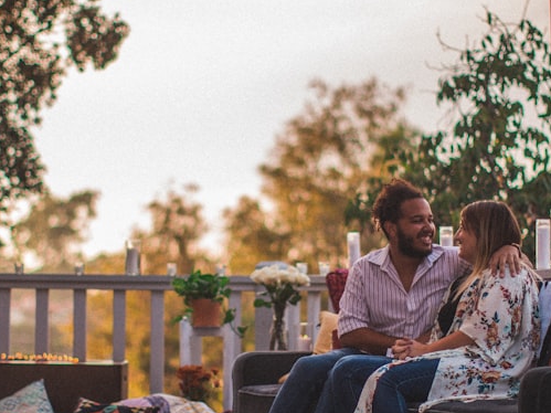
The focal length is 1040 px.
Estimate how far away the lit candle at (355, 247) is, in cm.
460.7
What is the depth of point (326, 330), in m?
4.238
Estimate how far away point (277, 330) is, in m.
4.590
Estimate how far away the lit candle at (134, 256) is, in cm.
557.0
